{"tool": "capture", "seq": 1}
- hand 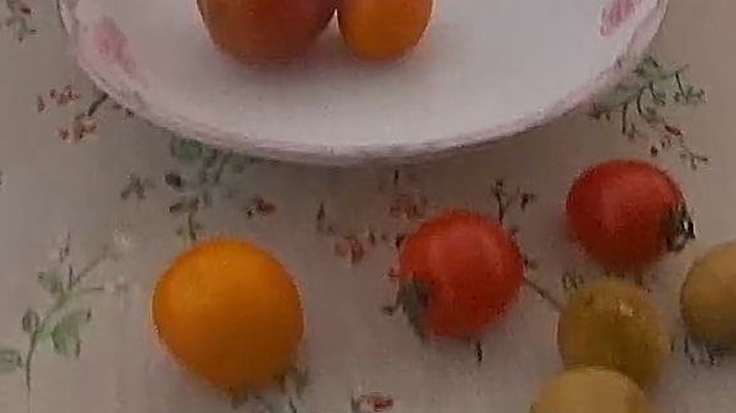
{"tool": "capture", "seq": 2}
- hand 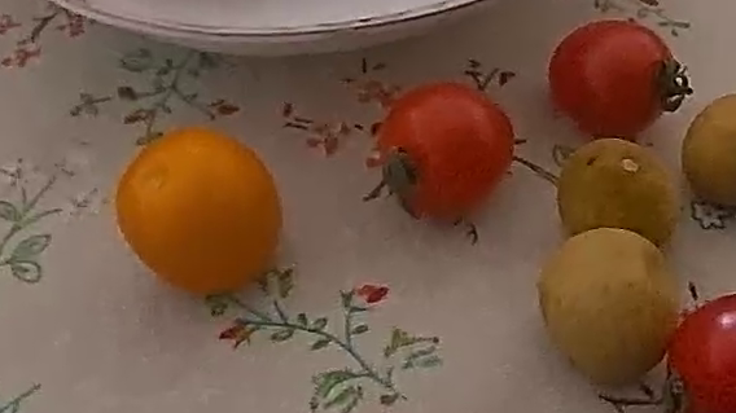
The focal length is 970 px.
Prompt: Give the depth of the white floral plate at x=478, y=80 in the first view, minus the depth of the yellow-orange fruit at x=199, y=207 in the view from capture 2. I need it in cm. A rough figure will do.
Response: 9 cm

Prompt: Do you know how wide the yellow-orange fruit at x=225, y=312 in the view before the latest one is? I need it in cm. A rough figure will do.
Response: 3 cm

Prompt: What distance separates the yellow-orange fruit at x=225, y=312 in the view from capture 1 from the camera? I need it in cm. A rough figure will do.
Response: 20 cm

